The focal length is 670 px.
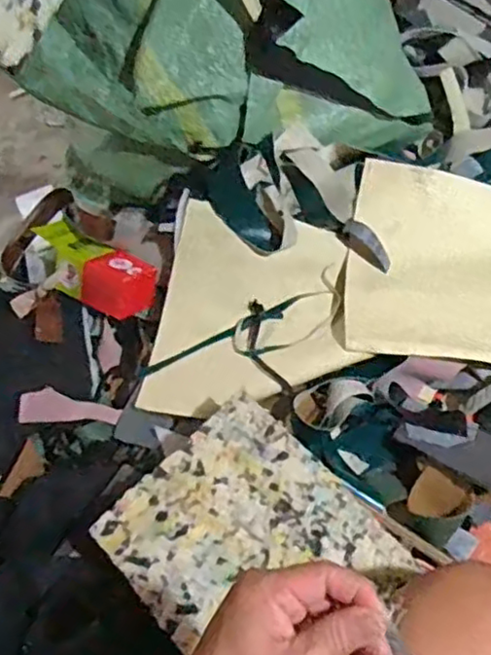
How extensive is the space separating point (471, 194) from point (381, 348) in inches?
10.06

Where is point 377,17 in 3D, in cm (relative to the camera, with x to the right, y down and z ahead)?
(16.5, -38.8, 80.3)

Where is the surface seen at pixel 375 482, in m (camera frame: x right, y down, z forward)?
(0.151, 0.177, 0.777)

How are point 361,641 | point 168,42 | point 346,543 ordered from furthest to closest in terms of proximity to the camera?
point 168,42
point 346,543
point 361,641

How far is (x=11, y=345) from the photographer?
0.826m

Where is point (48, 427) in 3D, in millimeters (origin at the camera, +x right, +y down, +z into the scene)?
(-226, 114, 787)

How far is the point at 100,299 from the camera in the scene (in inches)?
32.76

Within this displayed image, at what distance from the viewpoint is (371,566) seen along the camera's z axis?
2.060 feet

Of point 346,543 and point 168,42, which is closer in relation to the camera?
point 346,543

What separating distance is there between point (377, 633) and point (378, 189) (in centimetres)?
58.4

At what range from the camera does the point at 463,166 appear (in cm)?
88.2

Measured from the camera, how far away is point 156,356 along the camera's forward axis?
812mm

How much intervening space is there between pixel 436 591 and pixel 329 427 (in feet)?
0.912

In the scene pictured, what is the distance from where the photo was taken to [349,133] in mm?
826

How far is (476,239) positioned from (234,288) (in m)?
0.326

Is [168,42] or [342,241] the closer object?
[168,42]

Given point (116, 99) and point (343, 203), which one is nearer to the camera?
point (116, 99)

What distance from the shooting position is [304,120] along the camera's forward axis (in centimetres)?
79.6

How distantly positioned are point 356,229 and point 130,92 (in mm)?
311

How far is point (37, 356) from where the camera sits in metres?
0.823

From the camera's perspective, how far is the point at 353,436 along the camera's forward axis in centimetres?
79.3

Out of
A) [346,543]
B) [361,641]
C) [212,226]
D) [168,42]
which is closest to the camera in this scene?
[361,641]

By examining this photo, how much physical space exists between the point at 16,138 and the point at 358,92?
576 mm
